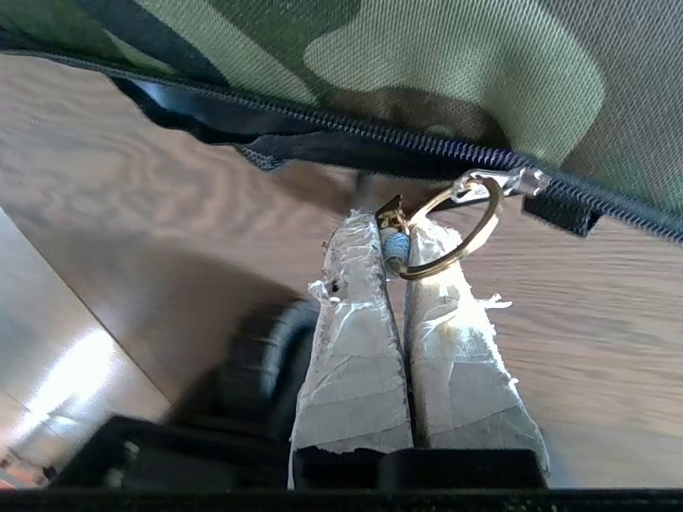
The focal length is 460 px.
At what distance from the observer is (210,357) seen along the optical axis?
655mm

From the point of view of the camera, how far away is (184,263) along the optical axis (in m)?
0.532

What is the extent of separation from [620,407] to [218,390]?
0.374m

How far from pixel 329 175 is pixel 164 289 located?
0.323m

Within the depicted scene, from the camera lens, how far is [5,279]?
73.5 cm

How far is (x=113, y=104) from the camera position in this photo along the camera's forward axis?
41.7cm

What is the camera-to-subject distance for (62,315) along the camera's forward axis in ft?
2.450

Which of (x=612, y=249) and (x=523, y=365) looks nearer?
(x=612, y=249)

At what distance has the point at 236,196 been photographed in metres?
0.433

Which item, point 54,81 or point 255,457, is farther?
point 54,81

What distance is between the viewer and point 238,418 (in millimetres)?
395

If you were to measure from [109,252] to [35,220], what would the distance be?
0.110 meters

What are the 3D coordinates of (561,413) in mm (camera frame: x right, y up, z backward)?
(222, -159, -454)

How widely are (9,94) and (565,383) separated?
61.3 centimetres

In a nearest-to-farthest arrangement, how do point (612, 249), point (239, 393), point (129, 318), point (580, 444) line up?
point (612, 249) → point (239, 393) → point (580, 444) → point (129, 318)

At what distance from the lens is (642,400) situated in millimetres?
403

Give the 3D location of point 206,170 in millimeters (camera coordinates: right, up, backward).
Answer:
(-124, 79, -426)
